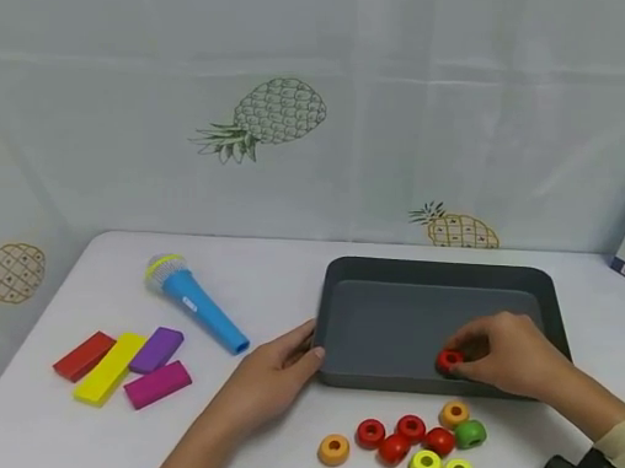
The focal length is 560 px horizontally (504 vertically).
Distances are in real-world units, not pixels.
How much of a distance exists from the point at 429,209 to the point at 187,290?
30.8 cm

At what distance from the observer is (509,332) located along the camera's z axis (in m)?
0.50

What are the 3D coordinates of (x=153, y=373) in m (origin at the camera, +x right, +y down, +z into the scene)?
(-0.163, 0.160, 0.591)

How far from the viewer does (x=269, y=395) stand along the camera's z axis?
0.49 metres

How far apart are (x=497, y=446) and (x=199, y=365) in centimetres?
32.0

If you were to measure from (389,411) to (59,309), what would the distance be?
1.328ft

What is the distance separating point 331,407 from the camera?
55.8cm

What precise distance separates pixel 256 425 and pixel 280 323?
0.685 ft

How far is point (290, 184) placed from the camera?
0.68 meters

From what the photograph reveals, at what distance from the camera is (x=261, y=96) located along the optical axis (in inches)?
22.79

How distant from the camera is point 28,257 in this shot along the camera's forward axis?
0.75 metres

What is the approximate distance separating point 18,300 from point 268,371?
0.40m

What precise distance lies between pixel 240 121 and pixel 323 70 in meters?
0.11

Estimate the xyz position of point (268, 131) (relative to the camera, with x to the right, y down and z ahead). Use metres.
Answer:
(-0.046, -0.122, 0.618)

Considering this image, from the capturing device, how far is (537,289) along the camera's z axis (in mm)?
666

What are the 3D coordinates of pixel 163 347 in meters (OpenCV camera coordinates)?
(-0.160, 0.136, 0.620)

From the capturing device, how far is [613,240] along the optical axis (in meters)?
0.69

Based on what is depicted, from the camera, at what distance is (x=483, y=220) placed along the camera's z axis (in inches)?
27.51
